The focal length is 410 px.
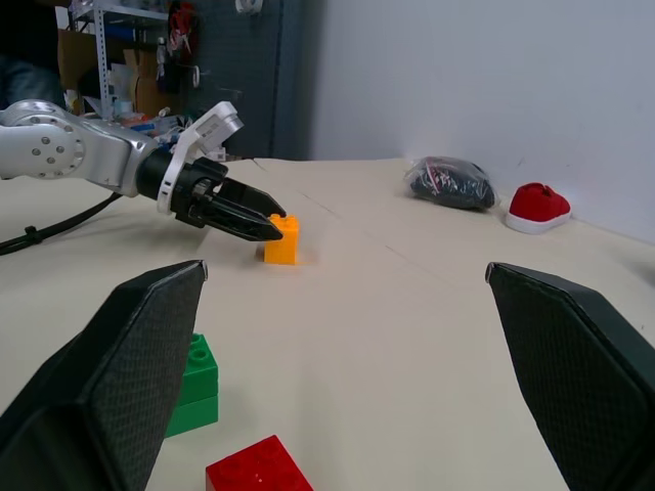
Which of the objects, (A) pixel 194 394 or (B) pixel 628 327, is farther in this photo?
(A) pixel 194 394

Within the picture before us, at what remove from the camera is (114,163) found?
34.6 cm

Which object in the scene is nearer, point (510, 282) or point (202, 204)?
point (510, 282)

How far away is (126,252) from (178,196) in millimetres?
83

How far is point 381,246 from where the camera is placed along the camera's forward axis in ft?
1.526

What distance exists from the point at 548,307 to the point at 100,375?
77 mm

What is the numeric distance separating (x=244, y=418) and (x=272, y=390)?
2.6 cm

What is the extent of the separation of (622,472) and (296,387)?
0.201m

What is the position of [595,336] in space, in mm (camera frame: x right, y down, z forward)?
(44, 15, 65)

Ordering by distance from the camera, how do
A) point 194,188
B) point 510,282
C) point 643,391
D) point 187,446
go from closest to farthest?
point 643,391
point 510,282
point 187,446
point 194,188

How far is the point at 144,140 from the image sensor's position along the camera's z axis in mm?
358

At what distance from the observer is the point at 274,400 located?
0.232 m

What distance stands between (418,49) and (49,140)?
0.802 m

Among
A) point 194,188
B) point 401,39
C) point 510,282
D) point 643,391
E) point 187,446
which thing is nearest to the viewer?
point 643,391

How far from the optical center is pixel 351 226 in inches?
20.17

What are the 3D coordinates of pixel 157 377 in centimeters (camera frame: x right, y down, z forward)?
(-3.0, 2.4, 7.3)

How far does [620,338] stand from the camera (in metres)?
0.063

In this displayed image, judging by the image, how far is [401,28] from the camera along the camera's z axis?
91.9 centimetres

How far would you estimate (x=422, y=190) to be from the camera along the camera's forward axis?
0.664 meters

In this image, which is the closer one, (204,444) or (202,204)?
(204,444)

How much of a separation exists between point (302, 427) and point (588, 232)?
0.589 m

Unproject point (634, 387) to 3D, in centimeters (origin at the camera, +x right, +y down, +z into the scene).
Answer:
(4.5, 2.0, 5.7)

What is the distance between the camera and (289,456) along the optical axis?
0.525ft
